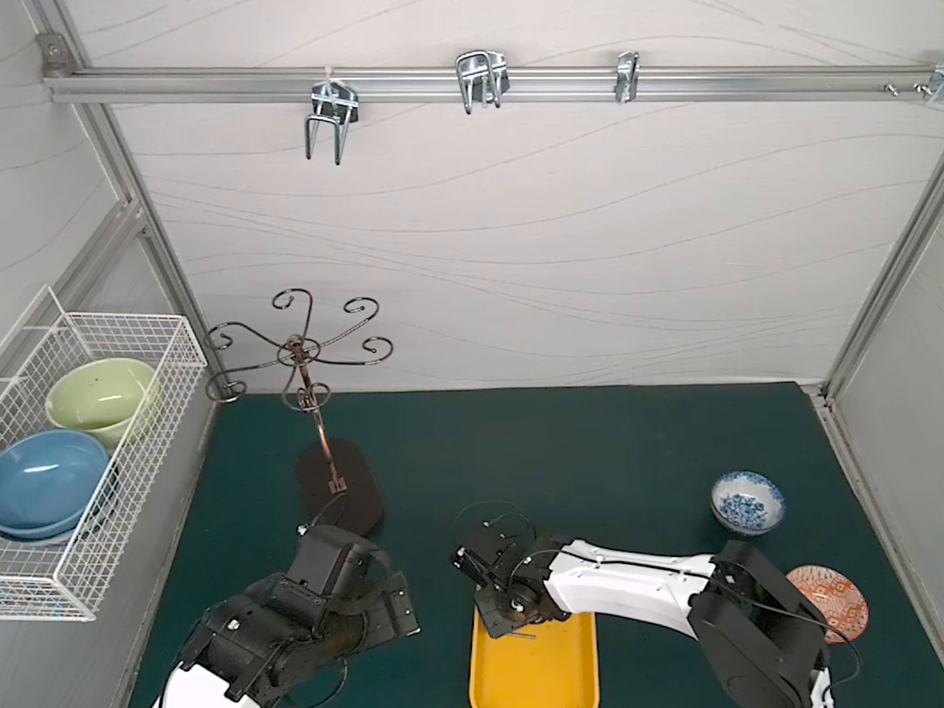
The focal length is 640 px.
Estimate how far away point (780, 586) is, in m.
0.550
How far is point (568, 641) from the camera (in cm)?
91.4
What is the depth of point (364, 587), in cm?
66.6
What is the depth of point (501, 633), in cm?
83.7
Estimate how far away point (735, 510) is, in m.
1.059
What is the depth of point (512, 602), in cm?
69.3
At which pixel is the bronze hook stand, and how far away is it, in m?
(340, 488), 1.072 m
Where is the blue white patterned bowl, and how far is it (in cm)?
(749, 503), 105.8 cm
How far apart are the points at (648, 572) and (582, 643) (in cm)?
36.0
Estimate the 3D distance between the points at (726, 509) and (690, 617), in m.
0.578
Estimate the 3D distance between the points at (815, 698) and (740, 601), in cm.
10.1
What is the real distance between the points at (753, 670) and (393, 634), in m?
0.347
